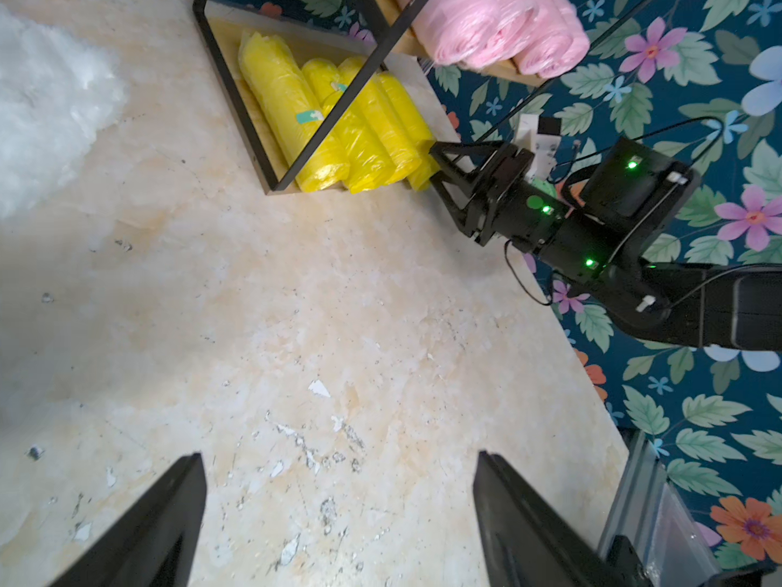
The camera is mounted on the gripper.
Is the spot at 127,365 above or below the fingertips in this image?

Above.

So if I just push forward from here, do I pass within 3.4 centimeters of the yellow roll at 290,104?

No.

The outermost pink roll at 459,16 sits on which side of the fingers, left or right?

Right.

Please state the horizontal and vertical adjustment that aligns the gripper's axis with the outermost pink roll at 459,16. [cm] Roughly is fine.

7 centimeters right, then 12 centimeters up.

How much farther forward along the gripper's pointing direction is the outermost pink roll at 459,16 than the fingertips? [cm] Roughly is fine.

About 19 centimeters.

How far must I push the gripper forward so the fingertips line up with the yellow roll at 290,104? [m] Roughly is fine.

About 0.30 meters.

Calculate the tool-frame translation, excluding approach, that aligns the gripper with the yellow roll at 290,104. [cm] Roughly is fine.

5 centimeters left, then 6 centimeters up.

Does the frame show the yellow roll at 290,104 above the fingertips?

Yes.

